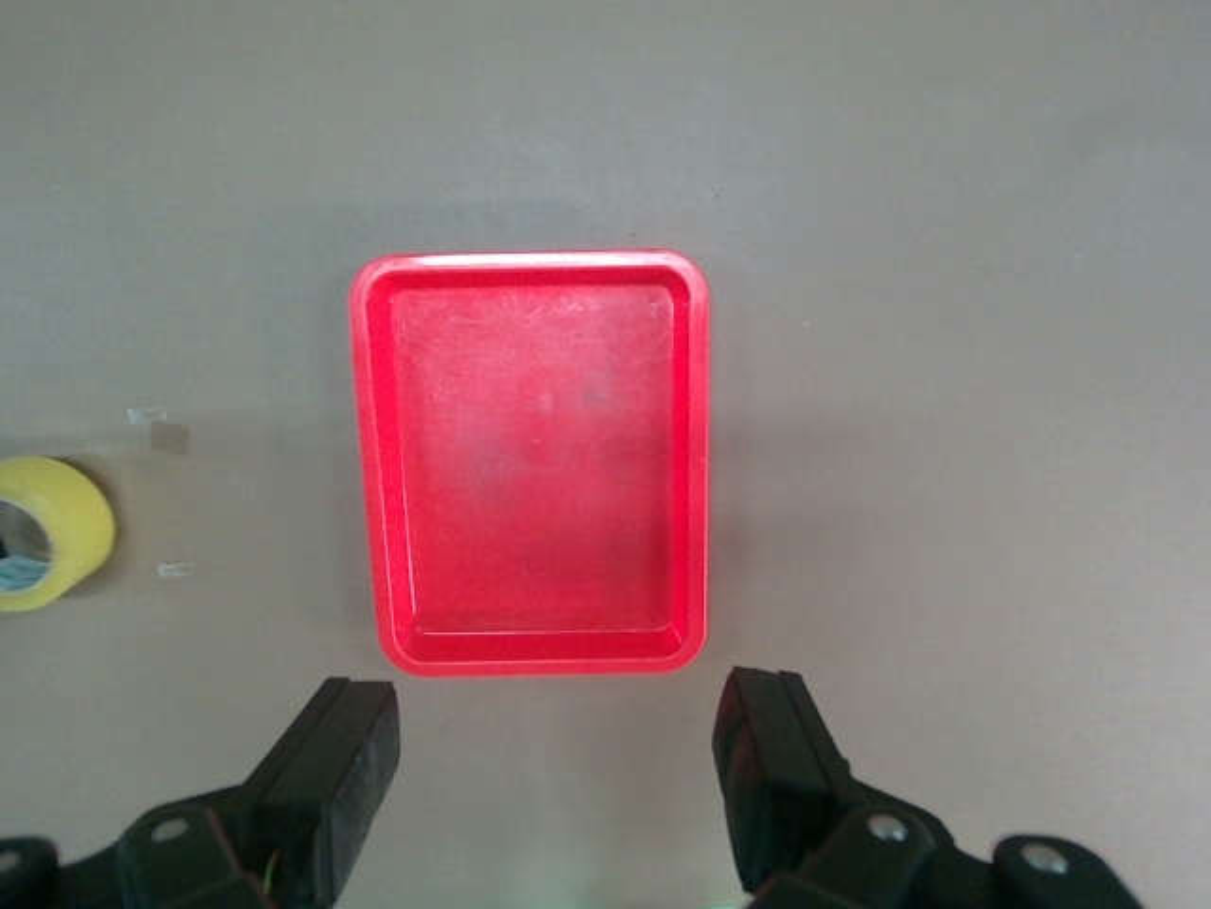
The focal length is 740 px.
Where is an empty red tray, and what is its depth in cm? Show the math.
Location: (540, 457)
Endpoints: (529, 254), (537, 674)
Size in the image = √((537 − 529)² + (674 − 254)²) = 420 px
Actual size ≈ 33.0 cm
Depth = focal length × actual size / size in the image = 740 × 33.0 / 420 = 58.1 cm
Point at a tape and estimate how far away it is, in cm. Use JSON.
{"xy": [46, 533], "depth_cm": 53.9}
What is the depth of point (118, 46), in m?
0.526
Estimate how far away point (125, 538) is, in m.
0.604
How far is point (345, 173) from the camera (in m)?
0.544
